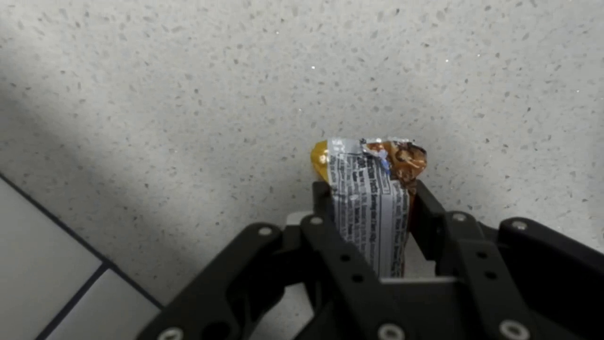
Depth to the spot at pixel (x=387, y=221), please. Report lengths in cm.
15.1cm.
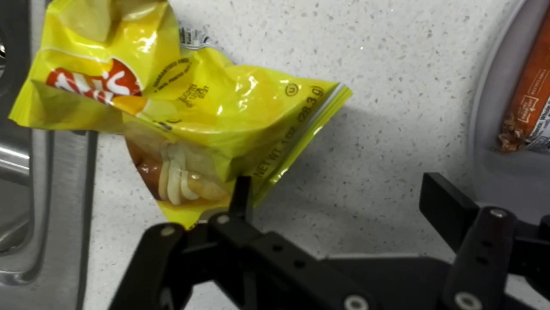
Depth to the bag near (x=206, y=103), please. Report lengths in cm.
15.6cm.
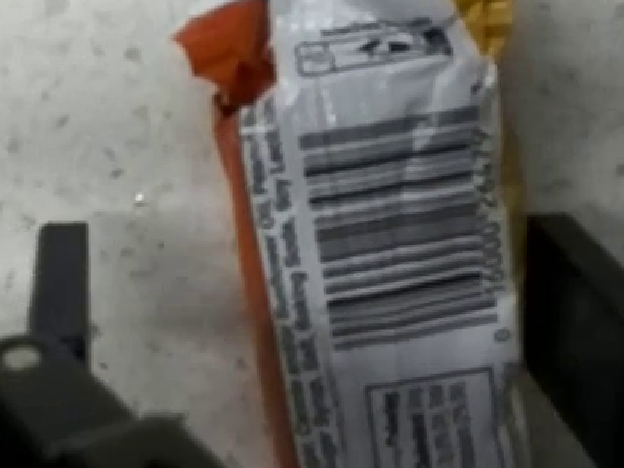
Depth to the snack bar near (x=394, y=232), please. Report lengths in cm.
15.6cm.
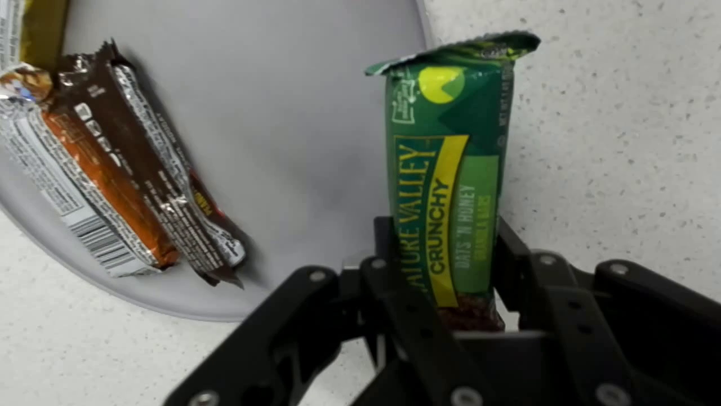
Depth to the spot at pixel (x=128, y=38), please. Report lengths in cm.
20.7cm.
